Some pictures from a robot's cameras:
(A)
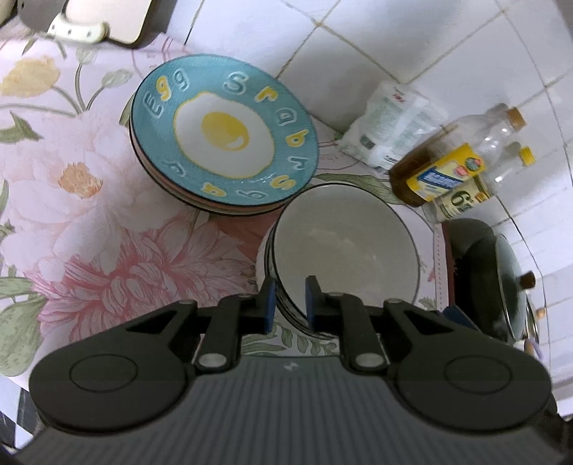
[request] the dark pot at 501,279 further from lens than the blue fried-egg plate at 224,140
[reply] yes
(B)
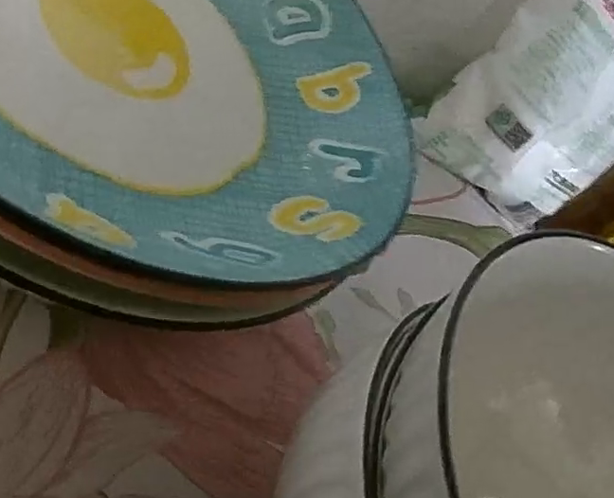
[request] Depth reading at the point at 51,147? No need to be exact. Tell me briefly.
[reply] 17 cm or so.
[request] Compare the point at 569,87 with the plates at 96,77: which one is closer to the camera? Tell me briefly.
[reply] The plates at 96,77 is nearer.
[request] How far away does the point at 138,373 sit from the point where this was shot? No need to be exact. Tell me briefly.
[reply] 18 cm or so.
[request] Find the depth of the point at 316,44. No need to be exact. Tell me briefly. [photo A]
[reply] I'd say 30 cm.
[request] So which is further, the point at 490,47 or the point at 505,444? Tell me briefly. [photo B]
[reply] Farther: the point at 490,47
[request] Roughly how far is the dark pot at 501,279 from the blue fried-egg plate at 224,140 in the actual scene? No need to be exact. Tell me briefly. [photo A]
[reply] Around 51 cm, point to point.
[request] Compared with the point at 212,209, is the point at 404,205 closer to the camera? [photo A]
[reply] no
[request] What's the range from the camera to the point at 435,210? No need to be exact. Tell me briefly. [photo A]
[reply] The camera is 46 cm from the point at 435,210.
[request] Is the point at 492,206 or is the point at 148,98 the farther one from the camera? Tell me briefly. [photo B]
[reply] The point at 492,206 sits farther back.
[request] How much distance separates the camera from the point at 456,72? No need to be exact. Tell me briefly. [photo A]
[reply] Close to 28 cm.
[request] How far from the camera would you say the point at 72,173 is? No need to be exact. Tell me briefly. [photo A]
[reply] The point at 72,173 sits about 19 cm away.
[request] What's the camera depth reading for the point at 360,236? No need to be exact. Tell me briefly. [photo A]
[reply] The depth is 20 cm.
